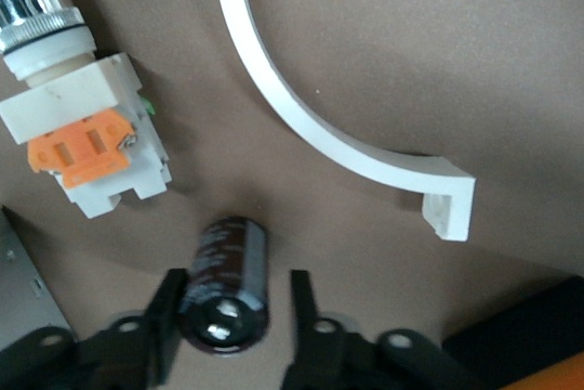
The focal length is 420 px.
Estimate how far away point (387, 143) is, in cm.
15.8
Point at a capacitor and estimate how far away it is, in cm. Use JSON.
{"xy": [223, 310], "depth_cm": 13.2}
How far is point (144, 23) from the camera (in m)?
0.14
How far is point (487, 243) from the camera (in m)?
0.17
